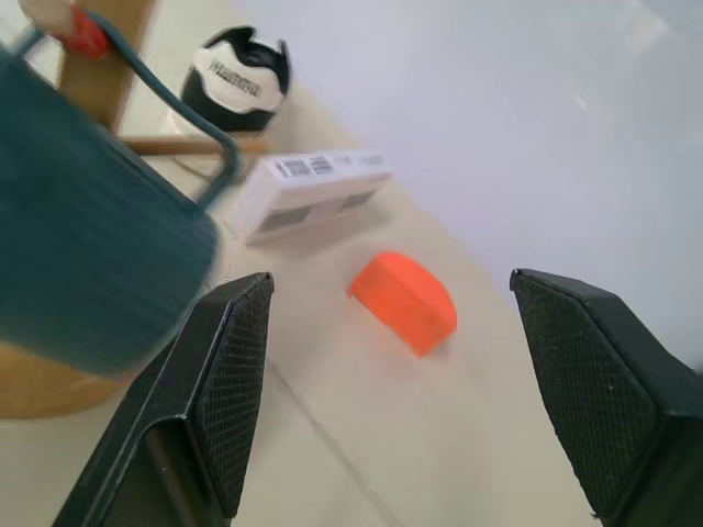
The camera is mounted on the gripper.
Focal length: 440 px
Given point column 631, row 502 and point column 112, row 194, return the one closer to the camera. point column 631, row 502
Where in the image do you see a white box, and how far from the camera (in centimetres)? column 311, row 189, 36.8 centimeters
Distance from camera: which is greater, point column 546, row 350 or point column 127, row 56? point column 127, row 56
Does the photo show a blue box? no
